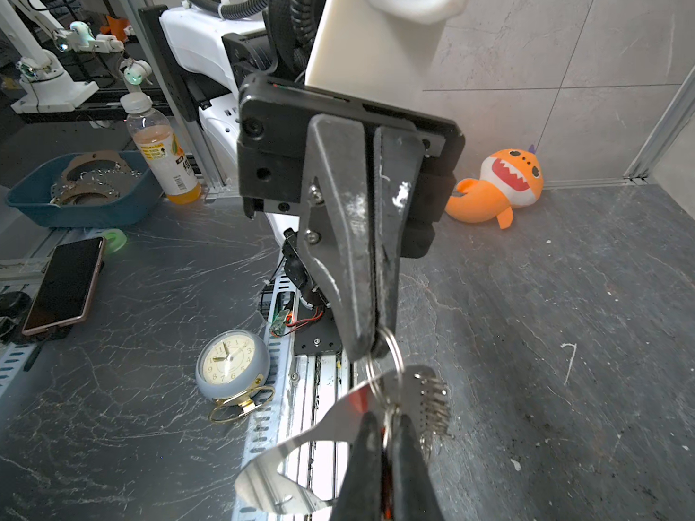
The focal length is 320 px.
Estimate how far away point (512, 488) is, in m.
0.37
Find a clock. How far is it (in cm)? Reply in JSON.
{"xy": [230, 363], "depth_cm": 40.7}
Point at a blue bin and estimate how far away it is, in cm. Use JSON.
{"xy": [83, 194], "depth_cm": 63.4}
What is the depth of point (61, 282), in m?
0.51
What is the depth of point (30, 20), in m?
0.81
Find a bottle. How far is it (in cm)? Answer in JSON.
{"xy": [161, 155], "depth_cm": 58.9}
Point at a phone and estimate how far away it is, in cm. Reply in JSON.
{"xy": [65, 285], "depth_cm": 50.0}
